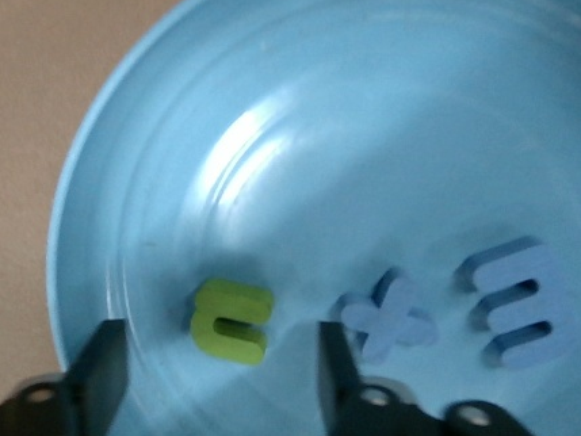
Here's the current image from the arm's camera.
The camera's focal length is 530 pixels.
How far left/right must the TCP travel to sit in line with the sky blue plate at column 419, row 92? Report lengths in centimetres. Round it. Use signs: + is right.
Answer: 6
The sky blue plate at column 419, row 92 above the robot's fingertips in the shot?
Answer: yes
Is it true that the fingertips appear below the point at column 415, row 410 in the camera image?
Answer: no
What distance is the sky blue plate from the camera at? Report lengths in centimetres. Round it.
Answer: 15
